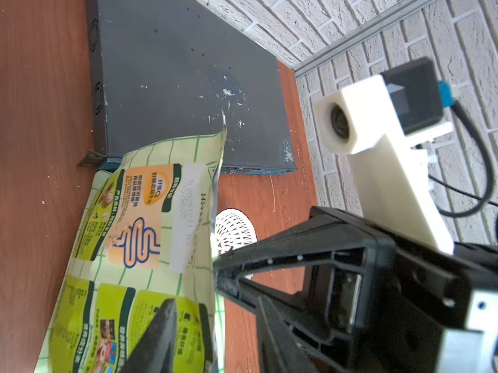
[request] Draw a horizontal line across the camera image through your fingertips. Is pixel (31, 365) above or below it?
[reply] below
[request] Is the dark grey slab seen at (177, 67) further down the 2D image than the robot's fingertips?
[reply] nope
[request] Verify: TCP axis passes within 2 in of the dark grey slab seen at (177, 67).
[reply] nope
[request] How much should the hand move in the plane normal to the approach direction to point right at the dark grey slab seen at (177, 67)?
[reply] 2.4 in to the left, then 2.7 in up
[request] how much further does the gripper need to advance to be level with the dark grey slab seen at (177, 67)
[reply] 12.3 in
